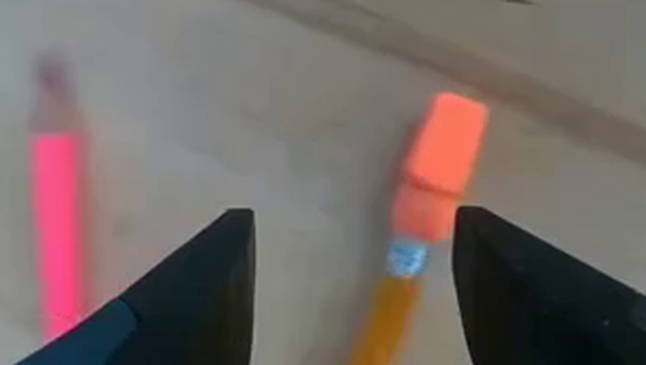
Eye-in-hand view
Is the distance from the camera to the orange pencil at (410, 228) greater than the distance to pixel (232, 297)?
Yes
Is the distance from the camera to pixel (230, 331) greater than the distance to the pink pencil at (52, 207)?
No
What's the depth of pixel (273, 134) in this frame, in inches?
5.0
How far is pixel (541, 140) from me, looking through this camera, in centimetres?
11.9
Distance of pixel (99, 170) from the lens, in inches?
5.3
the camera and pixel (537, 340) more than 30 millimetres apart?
Yes
